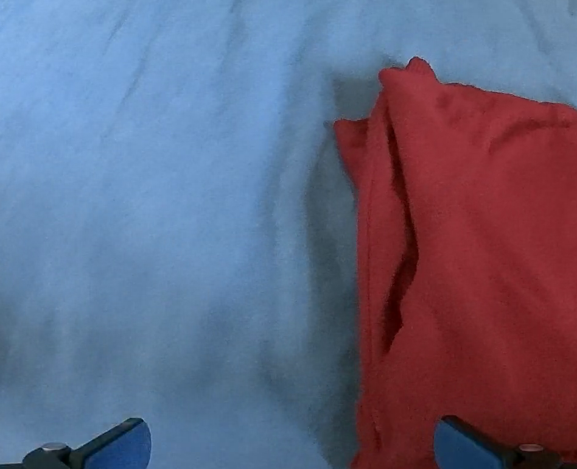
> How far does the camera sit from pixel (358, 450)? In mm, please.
About 180 millimeters
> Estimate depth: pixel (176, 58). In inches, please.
About 11.4 inches
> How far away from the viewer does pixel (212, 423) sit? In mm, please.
About 177 millimeters
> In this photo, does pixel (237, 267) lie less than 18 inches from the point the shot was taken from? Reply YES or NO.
YES
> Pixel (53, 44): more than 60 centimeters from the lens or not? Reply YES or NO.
NO
